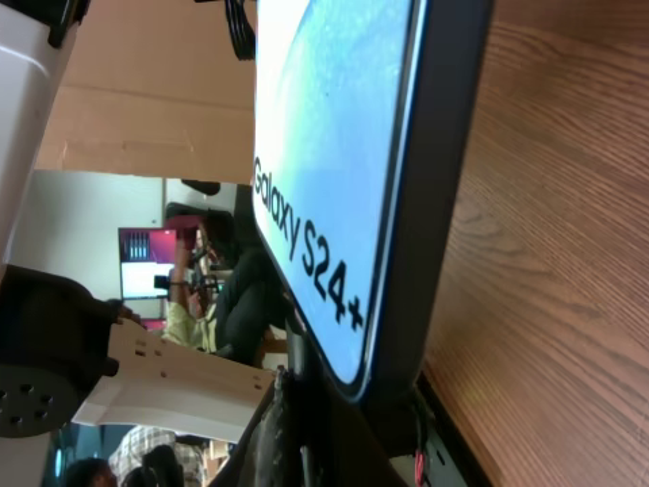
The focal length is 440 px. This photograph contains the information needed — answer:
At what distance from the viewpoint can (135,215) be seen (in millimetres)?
3701

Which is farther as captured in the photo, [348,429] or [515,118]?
[515,118]

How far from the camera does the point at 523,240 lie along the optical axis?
14.76 inches

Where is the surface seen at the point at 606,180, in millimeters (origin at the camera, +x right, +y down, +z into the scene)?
(197, -44, 306)

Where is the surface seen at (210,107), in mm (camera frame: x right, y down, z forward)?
(-213, -254, 815)

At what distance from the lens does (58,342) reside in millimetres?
272

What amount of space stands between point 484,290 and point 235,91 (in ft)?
1.989

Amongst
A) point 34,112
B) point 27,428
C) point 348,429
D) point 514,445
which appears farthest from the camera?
point 514,445

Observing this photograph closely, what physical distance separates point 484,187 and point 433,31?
406 millimetres

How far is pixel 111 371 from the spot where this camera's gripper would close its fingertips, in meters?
0.241

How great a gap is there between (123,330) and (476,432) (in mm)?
334

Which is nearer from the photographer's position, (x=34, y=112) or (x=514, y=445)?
(x=34, y=112)

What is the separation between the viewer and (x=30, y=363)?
25.2 centimetres

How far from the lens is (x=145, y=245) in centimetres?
347.0

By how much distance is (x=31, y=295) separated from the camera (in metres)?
0.289

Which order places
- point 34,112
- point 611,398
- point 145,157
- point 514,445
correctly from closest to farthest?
point 34,112, point 611,398, point 514,445, point 145,157

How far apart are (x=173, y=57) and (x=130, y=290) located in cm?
312.5

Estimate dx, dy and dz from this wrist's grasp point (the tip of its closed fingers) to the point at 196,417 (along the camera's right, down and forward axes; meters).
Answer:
(-0.098, 0.099, 0.242)

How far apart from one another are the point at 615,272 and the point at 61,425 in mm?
379

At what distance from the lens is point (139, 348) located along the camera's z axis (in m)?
0.316

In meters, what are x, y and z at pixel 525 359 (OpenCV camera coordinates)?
(0.169, 0.097, 0.370)

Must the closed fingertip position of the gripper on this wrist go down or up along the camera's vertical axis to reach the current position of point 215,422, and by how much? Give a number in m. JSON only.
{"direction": "down", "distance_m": 0.108}

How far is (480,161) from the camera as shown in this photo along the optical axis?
427mm

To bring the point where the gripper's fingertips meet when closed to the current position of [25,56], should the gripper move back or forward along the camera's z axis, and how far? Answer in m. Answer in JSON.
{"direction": "forward", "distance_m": 0.090}

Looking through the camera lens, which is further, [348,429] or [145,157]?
[145,157]

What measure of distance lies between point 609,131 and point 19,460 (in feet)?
14.352

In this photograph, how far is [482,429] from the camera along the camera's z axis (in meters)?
0.417
